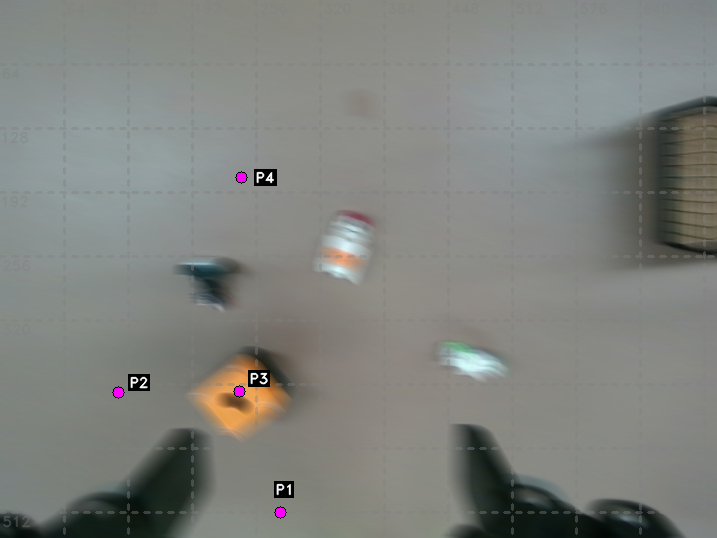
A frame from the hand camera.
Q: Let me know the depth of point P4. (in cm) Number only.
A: 54.6
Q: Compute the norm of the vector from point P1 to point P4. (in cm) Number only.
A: 49.0
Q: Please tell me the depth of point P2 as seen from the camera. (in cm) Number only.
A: 62.2
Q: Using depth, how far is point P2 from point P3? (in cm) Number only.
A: 21.8
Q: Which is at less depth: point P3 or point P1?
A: point P3
